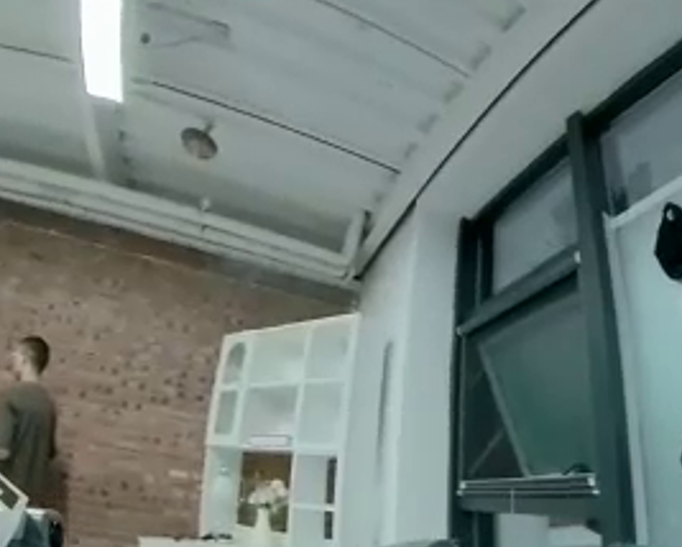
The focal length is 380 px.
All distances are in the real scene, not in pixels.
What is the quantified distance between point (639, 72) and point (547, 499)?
64.67 inches

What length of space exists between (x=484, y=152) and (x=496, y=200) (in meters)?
0.315

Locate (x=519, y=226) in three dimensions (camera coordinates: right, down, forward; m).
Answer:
(0.883, -0.273, 1.884)

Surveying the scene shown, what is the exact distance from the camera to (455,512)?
1.470 m

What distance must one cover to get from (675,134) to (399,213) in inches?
66.18

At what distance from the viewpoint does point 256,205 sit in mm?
3114

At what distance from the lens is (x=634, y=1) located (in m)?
0.991

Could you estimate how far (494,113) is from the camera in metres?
1.624

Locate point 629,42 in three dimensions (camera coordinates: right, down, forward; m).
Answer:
(0.930, -0.930, 1.107)

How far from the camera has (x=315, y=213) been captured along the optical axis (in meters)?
3.066

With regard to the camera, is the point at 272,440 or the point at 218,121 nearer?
the point at 272,440

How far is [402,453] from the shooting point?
1591mm

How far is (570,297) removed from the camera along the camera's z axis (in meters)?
1.272

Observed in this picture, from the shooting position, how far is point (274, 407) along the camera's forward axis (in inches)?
89.99

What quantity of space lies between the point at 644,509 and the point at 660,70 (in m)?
1.557

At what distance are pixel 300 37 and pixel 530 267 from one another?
1544mm

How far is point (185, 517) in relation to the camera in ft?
7.431

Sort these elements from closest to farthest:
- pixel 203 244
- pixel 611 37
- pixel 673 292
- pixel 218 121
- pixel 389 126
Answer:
1. pixel 673 292
2. pixel 611 37
3. pixel 389 126
4. pixel 218 121
5. pixel 203 244

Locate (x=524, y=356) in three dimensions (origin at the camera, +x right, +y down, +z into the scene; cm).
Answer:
(76.1, 34.5, 151.0)

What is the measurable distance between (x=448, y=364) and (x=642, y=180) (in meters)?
1.215

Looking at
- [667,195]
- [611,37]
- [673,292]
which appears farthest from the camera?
[611,37]

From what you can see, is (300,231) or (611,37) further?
(300,231)

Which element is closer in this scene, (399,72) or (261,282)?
(399,72)
